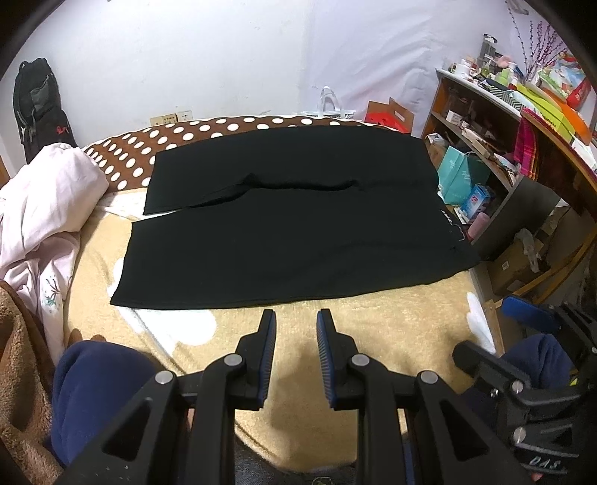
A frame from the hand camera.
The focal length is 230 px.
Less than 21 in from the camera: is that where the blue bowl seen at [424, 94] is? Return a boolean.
No blue bowl in this image
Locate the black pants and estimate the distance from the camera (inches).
[291, 223], 12.8 in
